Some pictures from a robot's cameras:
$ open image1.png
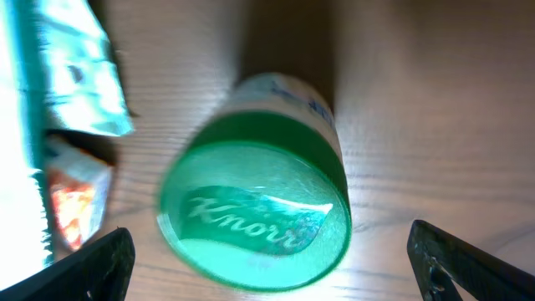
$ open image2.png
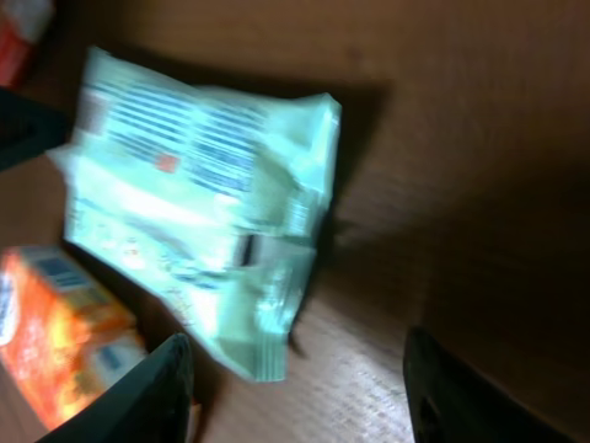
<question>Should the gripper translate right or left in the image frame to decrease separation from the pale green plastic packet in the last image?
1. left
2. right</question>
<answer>1</answer>
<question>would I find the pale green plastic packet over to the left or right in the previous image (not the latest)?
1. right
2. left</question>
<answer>2</answer>
